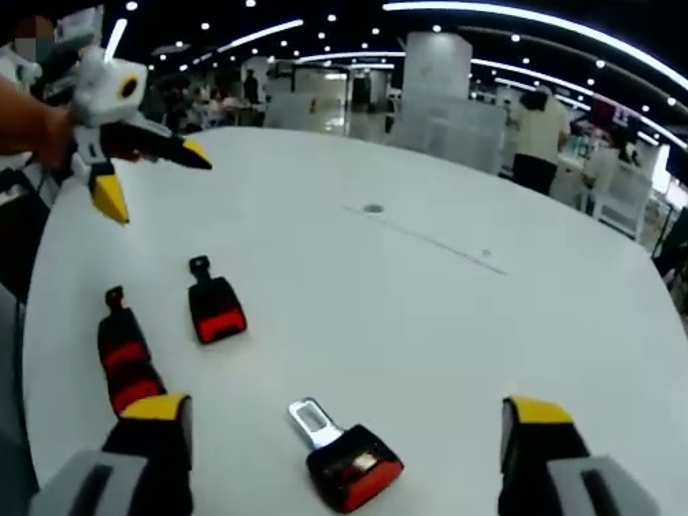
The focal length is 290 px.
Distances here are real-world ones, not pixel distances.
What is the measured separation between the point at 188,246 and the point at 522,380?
45.6 centimetres

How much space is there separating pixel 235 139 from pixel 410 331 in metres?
1.25

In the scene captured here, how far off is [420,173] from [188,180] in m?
0.63

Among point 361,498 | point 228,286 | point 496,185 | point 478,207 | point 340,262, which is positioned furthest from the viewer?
point 496,185

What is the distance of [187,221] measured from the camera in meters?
0.46

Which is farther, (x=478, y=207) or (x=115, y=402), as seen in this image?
(x=478, y=207)

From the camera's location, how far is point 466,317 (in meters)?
0.29

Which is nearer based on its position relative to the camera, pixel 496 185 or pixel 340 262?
pixel 340 262

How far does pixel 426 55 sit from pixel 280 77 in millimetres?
3006

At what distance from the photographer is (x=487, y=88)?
15.772ft

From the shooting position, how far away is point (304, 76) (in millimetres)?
5230

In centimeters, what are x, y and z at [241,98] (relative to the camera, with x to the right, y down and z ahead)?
(-197.5, -320.0, 486.4)

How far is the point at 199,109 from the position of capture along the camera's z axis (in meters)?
4.44

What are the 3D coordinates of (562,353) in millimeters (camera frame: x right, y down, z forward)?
(250, 103, 246)

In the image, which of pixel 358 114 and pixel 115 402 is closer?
pixel 115 402

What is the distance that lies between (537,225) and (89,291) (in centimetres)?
84.1

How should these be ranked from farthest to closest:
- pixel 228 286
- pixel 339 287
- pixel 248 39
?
pixel 248 39 > pixel 339 287 > pixel 228 286

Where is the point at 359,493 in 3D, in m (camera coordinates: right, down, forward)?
(0.011, 0.135, 0.127)

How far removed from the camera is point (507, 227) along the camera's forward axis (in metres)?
0.52

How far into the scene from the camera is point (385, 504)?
5.34 inches

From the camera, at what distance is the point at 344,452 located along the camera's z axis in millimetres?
147

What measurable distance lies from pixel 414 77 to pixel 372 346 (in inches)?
207.03

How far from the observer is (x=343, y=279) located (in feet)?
1.11
